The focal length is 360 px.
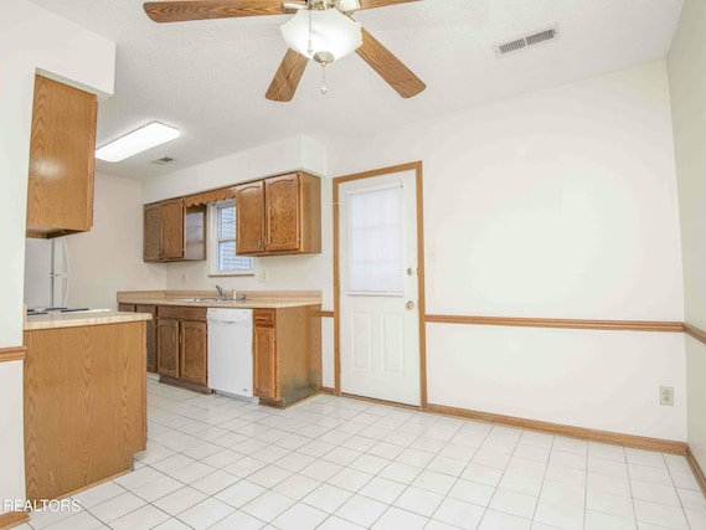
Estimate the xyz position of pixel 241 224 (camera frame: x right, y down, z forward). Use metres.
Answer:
(-1.22, -0.45, 4.00)

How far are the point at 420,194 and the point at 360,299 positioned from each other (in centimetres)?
114

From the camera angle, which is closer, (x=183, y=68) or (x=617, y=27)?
(x=617, y=27)

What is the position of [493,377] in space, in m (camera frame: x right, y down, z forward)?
(1.09, 0.88, 2.76)

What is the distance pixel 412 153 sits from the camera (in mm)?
3200

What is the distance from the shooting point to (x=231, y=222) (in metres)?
4.67

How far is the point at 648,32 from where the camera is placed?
200cm

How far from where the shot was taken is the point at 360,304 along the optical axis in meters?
3.47

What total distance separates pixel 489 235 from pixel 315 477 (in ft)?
6.80

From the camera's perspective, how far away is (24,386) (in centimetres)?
178

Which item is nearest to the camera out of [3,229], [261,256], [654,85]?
[3,229]

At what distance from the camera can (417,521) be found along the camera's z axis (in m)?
1.64

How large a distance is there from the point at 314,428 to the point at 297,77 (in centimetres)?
241

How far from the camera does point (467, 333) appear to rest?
2887mm

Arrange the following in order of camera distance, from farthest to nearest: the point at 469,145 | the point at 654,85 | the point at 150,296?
1. the point at 150,296
2. the point at 469,145
3. the point at 654,85

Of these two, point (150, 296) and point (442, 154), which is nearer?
point (442, 154)

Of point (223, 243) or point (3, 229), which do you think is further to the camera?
point (223, 243)

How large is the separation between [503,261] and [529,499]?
1.57 metres

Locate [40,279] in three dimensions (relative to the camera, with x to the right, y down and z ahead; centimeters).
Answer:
(-273, 13, 324)

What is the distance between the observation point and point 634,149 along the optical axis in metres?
2.31

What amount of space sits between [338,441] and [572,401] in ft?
5.46

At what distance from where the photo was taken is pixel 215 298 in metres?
4.65

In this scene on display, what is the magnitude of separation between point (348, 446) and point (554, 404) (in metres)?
1.49
